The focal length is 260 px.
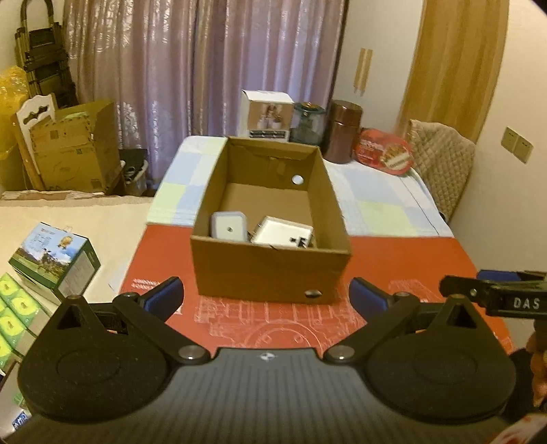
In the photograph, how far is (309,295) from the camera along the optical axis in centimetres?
38.3

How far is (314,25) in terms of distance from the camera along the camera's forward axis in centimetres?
122.5

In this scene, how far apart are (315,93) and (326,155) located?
0.976m

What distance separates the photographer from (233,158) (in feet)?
1.962

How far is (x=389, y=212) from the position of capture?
0.633 m

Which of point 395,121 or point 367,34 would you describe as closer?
point 395,121

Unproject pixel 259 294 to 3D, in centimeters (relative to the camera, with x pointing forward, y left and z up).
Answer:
(37.9, 1.1, -11.8)

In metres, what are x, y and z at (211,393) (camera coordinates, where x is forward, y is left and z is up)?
(0.045, 0.012, -0.038)

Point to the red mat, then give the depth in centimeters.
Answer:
(410, 263), 49.4 centimeters

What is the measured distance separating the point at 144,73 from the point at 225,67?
54.9 centimetres

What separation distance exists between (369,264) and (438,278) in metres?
0.178

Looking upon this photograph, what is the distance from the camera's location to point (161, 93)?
1.443 m

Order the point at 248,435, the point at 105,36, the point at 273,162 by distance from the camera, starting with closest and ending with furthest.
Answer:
the point at 248,435 < the point at 273,162 < the point at 105,36

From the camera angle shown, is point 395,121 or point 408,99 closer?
point 408,99

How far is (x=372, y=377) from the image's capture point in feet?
0.157

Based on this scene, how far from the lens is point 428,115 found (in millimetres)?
797

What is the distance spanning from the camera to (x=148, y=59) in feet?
4.151

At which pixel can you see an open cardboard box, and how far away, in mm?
[270, 273], 346 mm

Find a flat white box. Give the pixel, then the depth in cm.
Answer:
[284, 236], 45.0 cm

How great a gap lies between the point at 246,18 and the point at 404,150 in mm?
1216
